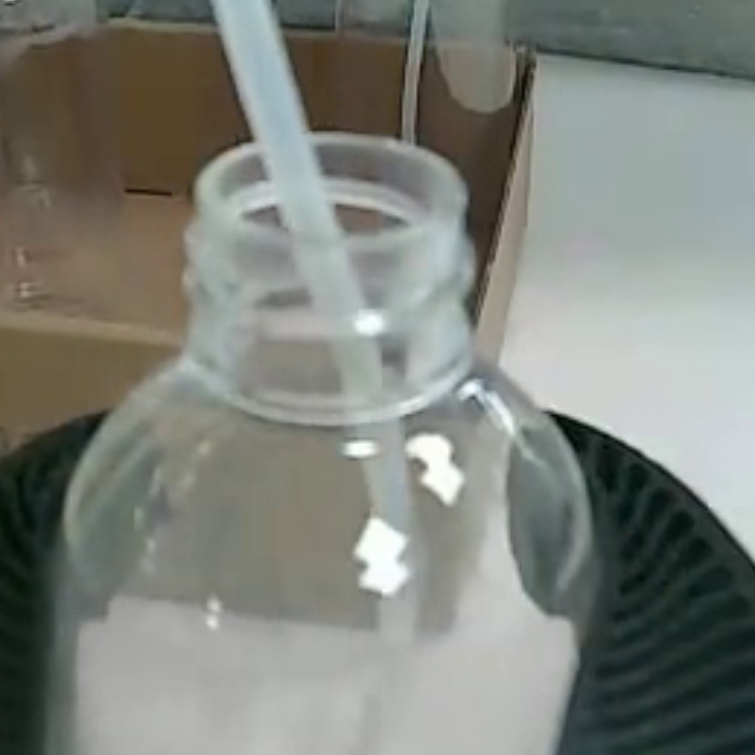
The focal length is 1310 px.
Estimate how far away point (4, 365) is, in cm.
23.9
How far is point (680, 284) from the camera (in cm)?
36.9
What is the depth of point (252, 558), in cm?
10.8
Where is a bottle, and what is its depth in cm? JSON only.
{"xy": [307, 575], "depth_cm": 10.8}
